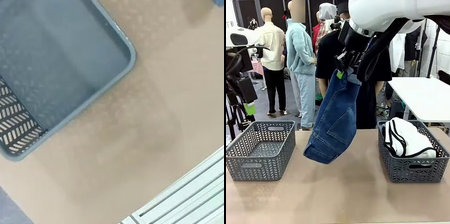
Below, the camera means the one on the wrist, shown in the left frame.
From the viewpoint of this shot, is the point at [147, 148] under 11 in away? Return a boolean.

False

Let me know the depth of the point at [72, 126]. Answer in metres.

About 0.522 m.

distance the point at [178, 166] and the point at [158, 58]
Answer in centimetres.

About 17.3 cm.

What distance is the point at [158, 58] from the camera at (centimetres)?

About 47.8 cm.

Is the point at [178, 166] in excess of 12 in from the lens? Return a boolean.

True

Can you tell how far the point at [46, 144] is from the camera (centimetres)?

About 53.8 cm.

